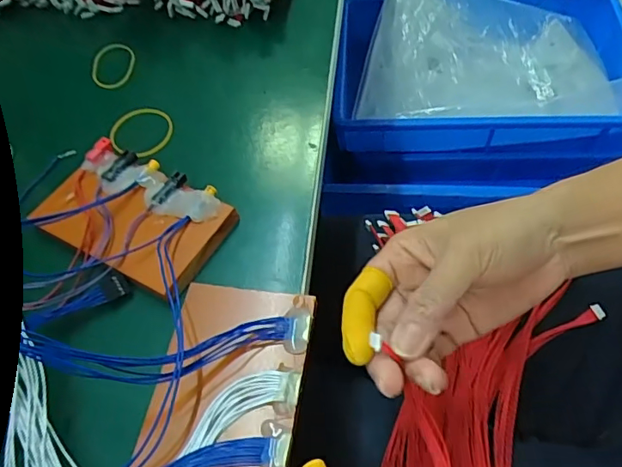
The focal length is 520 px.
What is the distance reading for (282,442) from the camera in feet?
0.797

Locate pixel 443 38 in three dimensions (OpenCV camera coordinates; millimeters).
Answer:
(201, -297, 793)

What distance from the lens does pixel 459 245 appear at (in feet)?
0.910

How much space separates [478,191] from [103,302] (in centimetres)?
52.0

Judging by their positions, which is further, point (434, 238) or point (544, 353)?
point (544, 353)

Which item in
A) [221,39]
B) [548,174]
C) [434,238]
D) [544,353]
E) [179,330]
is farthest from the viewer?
[548,174]

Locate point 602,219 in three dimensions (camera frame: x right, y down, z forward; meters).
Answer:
(0.173, -0.008, 0.311)

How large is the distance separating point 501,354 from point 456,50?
535mm

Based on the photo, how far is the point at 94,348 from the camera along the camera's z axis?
0.983 feet

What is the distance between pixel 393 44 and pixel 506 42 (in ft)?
0.585

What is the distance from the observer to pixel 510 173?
0.768 m

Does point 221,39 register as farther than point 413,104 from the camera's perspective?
No

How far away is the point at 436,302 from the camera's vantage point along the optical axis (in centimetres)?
27.1

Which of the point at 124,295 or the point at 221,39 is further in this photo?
the point at 221,39

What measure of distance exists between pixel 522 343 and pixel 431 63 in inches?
20.30

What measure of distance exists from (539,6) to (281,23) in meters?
0.563

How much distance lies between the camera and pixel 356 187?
70.7 cm

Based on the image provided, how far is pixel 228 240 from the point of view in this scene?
33.0 cm

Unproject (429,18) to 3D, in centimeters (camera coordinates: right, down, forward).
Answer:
(17.9, -32.6, 79.1)

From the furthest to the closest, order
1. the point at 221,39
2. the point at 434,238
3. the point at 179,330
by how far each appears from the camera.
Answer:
the point at 221,39
the point at 434,238
the point at 179,330

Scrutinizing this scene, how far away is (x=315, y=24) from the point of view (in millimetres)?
479

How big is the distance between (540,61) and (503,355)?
584mm

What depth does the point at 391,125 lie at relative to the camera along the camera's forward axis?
70.9 centimetres
